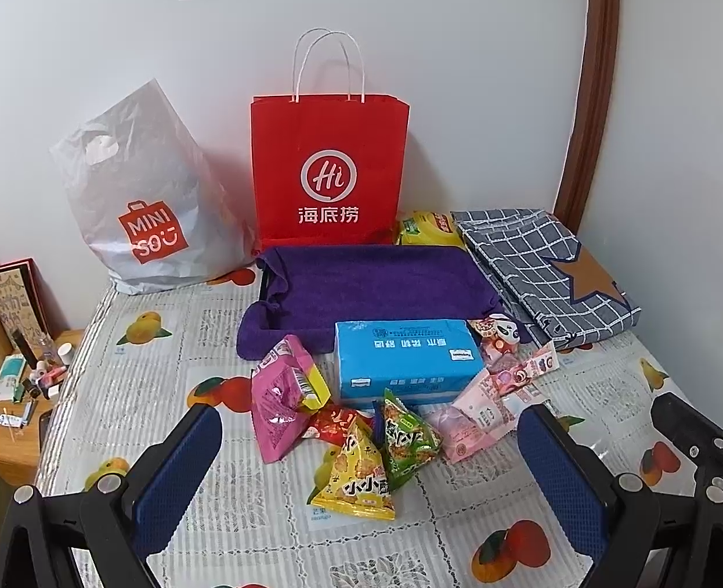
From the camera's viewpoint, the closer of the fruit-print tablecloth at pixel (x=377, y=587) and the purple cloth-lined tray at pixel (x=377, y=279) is the fruit-print tablecloth.
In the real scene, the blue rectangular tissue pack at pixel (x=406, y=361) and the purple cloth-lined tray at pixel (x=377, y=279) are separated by 0.231 metres, point to point.
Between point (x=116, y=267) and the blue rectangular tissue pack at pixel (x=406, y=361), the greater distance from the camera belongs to point (x=116, y=267).
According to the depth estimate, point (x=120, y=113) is 0.313 metres from the camera.
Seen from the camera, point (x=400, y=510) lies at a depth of 0.275 metres.
